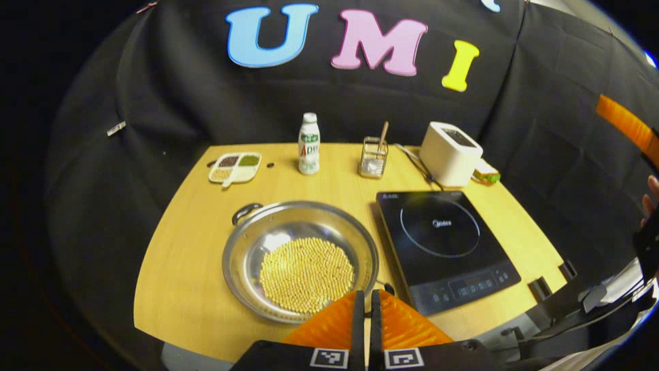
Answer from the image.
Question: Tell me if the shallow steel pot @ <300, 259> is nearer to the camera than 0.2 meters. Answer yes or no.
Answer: no

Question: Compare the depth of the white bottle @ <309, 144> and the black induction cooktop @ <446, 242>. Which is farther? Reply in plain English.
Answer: It's the white bottle.

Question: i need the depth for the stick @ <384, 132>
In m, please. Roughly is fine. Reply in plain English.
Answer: I'd estimate 0.68 meters.

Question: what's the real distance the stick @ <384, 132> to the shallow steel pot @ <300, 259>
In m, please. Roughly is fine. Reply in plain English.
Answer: approx 0.51 meters

